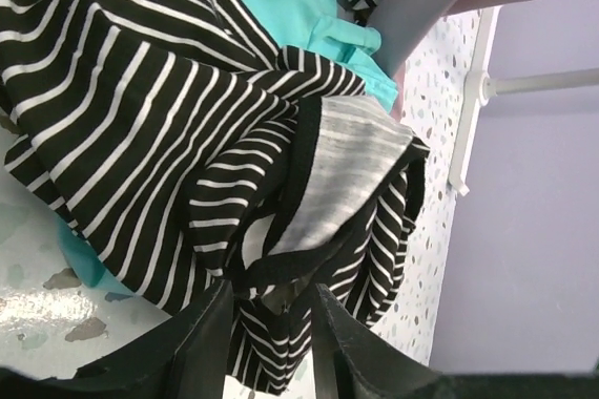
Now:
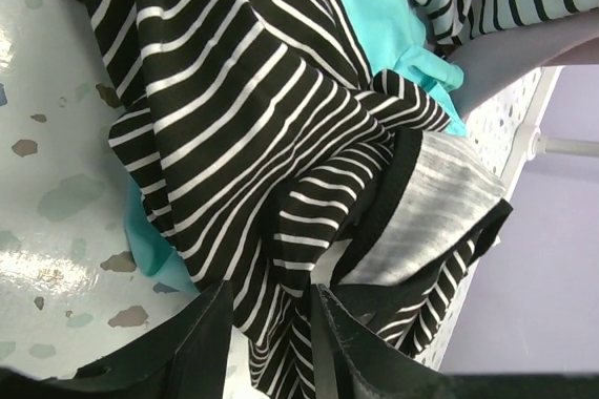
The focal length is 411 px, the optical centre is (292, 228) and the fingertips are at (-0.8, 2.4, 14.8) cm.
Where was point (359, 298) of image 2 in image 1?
[283, 266]
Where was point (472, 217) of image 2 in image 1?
[380, 169]
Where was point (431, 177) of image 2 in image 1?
[337, 140]
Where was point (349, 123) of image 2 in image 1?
[245, 104]
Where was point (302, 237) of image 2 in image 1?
[213, 220]
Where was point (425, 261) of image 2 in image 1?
[341, 220]
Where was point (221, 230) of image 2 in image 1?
[135, 229]
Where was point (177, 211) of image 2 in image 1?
[79, 219]
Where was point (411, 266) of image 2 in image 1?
[329, 226]
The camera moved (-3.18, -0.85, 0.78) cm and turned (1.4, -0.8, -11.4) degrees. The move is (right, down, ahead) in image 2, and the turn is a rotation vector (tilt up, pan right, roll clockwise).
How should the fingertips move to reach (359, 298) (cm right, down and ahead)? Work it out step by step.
In image 1: (283, 266)
Lens distortion: small
Without the rotation = (283, 266) rotated by (-1.4, 0.8, 11.4) degrees = (280, 274)
Disparity in x = 280 - 359 = -79 px
Pixels from centre = 280 - 292 = -12 px
Depth = (focal length · move right - pixels from centre · move ahead) / disparity = (411 · (-3.18) - (-12) · 0.78) / (-79) = (-1306.98 - (-9.36)) / (-79) = -1297.62 / (-79) = 16.4 cm
Right of the camera = (x - centre x) · depth / focal length = (359 - 292) · 16.4 / 411 = 2.7 cm
Down from the camera = (y - centre y) · depth / focal length = (298 - 228) · 16.4 / 411 = 2.8 cm
Offset = (right, down, depth) - fingertips = (2.7, 2.8, 16.4) - (-0.8, 2.4, 14.8) = (3.5, 0.4, 1.6) cm
Is that point where the fingertips would close? maybe
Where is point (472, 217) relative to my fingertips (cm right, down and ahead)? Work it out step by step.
In image 1: (380, 169)
Lens distortion: small
Without the rotation = (380, 169) rotated by (-1.4, 0.8, 11.4) degrees = (395, 198)
Disparity in x = 395 - 472 = -77 px
Pixels from centre = 395 - 292 = 103 px
Depth = (focal length · move right - pixels from centre · move ahead) / disparity = (411 · (-3.18) - 103 · 0.78) / (-77) = (-1306.98 - 80.34) / (-77) = -1387.32 / (-77) = 18.0 cm
Right of the camera = (x - centre x) · depth / focal length = (472 - 292) · 18.0 / 411 = 7.9 cm
Down from the camera = (y - centre y) · depth / focal length = (217 - 228) · 18.0 / 411 = -0.5 cm
Offset = (right, down, depth) - fingertips = (7.9, -0.5, 18.0) - (-0.8, 2.4, 14.8) = (8.7, -2.9, 3.2) cm
Is that point where the fingertips would close? no
